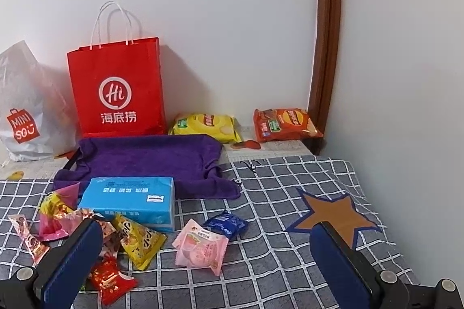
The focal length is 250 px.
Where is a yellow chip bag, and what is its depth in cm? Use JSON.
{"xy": [220, 126], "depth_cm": 67.4}
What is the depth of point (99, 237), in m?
0.10
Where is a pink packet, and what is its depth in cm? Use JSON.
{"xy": [199, 249], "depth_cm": 32.6}
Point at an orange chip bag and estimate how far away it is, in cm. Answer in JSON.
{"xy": [274, 124], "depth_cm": 68.5}
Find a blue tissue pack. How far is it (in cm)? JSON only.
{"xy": [145, 199], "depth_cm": 37.7}
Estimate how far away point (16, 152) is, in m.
0.56
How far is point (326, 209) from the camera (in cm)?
42.4
